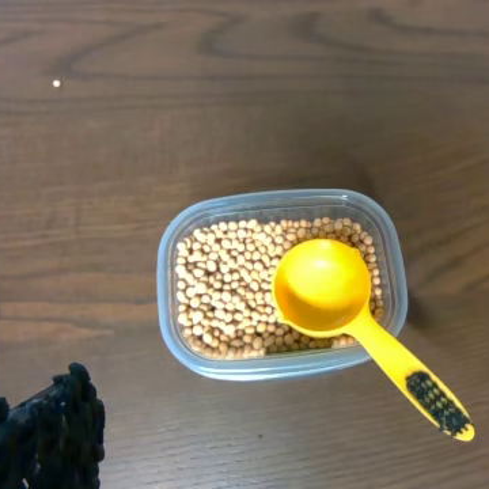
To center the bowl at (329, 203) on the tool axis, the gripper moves 1.5 cm to the right and 3.1 cm down.
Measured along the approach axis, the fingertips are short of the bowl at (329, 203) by 21.8 cm.
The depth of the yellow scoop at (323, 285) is 29.6 cm.
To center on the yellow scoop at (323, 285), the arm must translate right.
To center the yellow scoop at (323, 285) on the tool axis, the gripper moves 1.1 cm to the right and 7.8 cm down.
